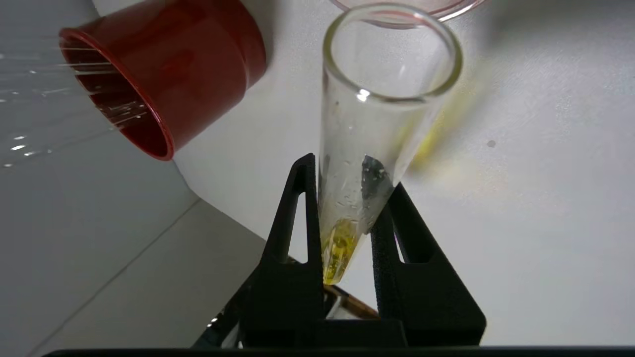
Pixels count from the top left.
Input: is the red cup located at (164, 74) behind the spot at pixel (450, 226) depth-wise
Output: No
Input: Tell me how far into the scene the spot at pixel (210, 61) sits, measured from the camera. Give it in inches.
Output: 7.1 in
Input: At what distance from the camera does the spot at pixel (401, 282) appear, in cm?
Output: 7.6 cm
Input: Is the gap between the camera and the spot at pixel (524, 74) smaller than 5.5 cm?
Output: No
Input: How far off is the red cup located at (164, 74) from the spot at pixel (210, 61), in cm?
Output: 2.9 cm
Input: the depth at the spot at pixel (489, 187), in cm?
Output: 18.4 cm
